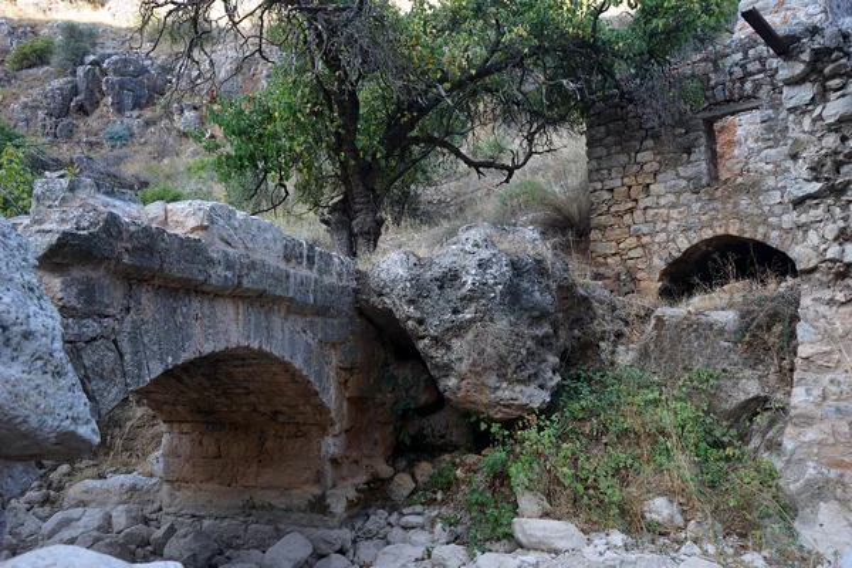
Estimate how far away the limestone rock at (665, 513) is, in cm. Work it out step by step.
Edge pixels: (641, 506), (685, 522)
Real size ≈ 30.5 cm
Size in pixels = √((685 − 641)² + (522 − 506)²) = 47 px
Focal length ≈ 700 px
Distance from the camera = focal length × real size ÷ size in pixels = 700 × 30.5 ÷ 47 = 454.3 cm
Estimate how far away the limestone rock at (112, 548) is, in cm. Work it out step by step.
Edge pixels: (93, 544), (133, 558)
Real size ≈ 32.1 cm
Size in pixels = √((133 − 93)² + (558 − 544)²) = 42 px
Distance from the camera = focal length × real size ÷ size in pixels = 700 × 32.1 ÷ 42 = 535.0 cm
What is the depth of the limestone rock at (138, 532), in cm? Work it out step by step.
Edge pixels: (116, 535), (152, 534)
Real size ≈ 28.7 cm
Size in pixels = √((152 − 116)² + (535 − 534)²) = 36 px
Distance from the camera = focal length × real size ÷ size in pixels = 700 × 28.7 ÷ 36 = 558.1 cm
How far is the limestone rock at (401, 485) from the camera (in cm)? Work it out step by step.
Edge pixels: (389, 497), (411, 476)
Real size ≈ 26.5 cm
Size in pixels = √((411 − 389)² + (497 − 476)²) = 30 px
Distance from the camera = focal length × real size ÷ size in pixels = 700 × 26.5 ÷ 30 = 618.3 cm
